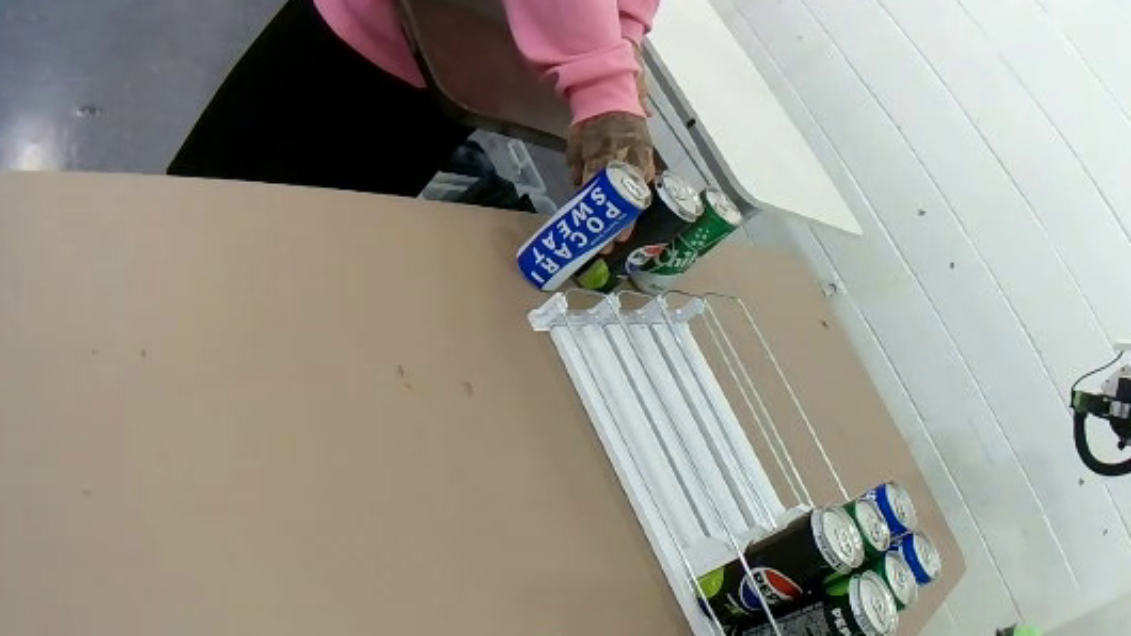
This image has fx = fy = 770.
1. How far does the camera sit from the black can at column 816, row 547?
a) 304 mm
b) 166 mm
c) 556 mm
c
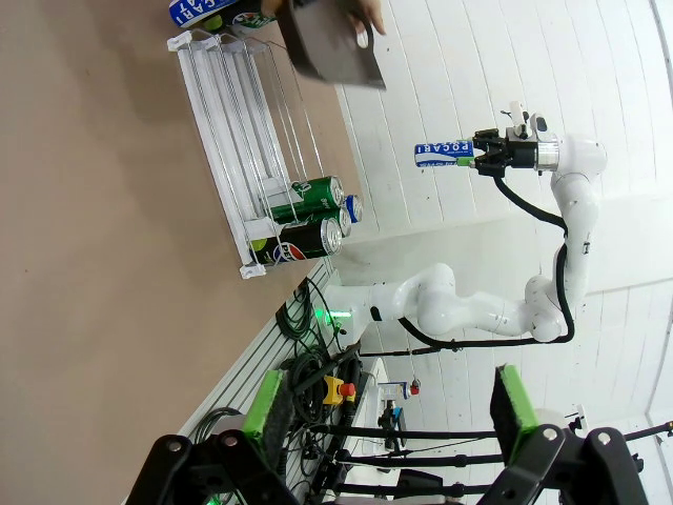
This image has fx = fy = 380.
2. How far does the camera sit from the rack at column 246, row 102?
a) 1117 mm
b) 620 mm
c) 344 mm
b
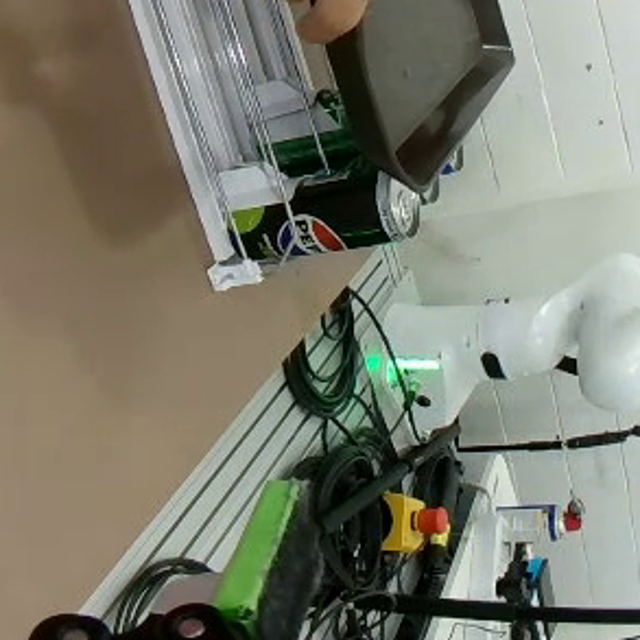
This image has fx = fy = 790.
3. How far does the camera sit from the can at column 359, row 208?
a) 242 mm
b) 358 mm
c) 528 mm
c
